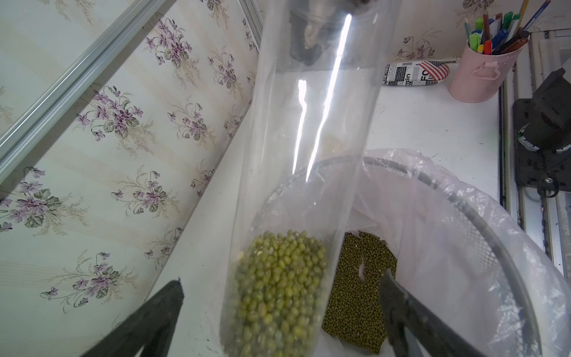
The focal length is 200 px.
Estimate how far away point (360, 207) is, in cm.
26.4
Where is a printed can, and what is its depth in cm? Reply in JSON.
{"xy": [415, 72], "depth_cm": 53.8}
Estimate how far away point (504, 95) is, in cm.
46.2
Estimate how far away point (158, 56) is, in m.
0.518
